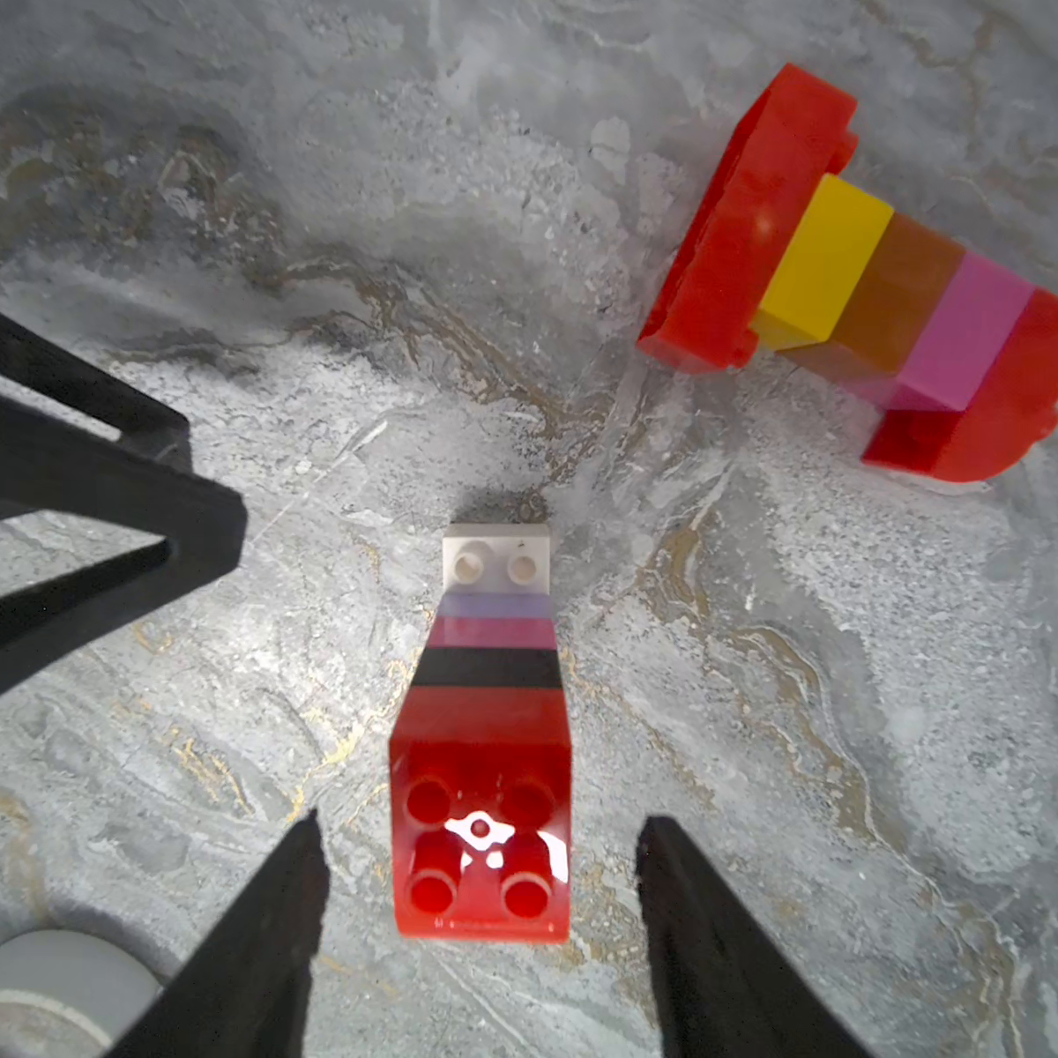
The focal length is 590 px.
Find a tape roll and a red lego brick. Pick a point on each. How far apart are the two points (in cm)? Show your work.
Tape roll: at (58, 972), depth ≈ 21.1 cm
Red lego brick: at (481, 743), depth ≈ 10.2 cm
Offset in the image plane ≈ 19.1 cm
Depth offset = 21.1 − 10.2 = 10.9 cm
Straight-line distance = √(offset in the image plane² + depth offset²) = √(19.1² + 10.9²) = 22.0 cm
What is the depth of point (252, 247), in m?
0.181
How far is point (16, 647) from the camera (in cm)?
9.7
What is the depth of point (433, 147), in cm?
17.5
